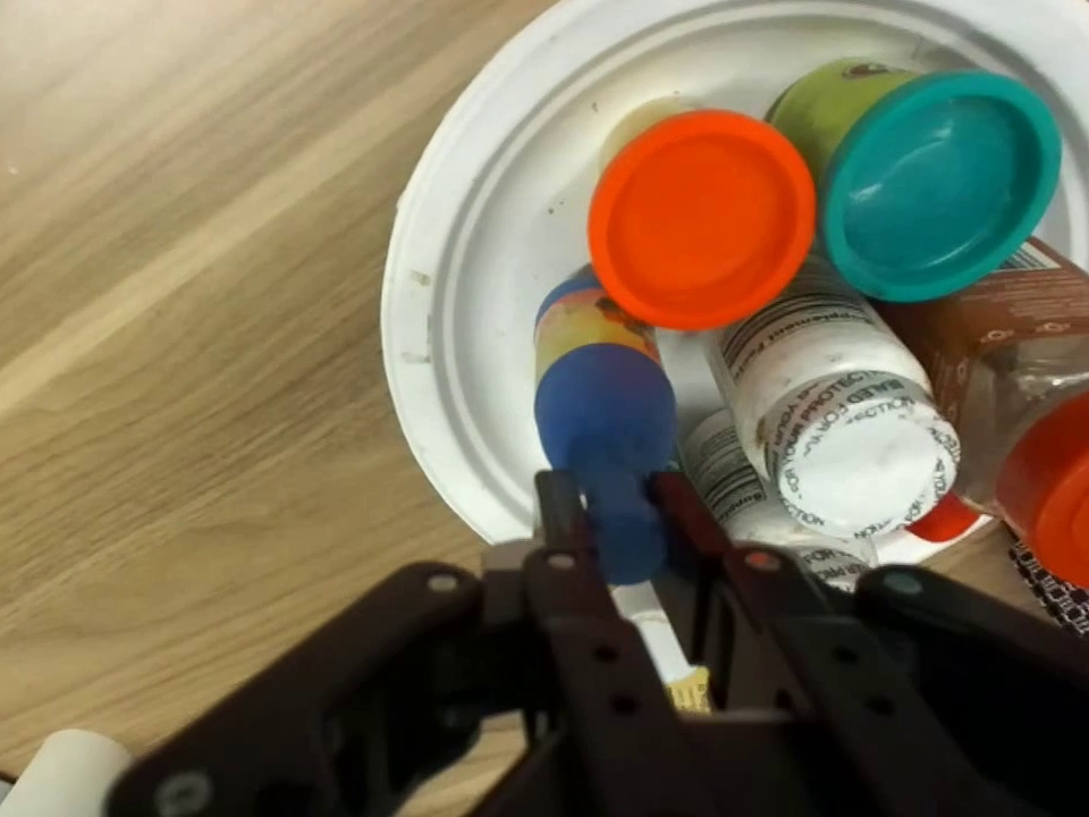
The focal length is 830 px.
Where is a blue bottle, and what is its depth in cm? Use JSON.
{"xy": [604, 389], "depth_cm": 18.9}
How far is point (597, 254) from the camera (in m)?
0.194
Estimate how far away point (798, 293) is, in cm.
21.9
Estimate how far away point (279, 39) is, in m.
0.225
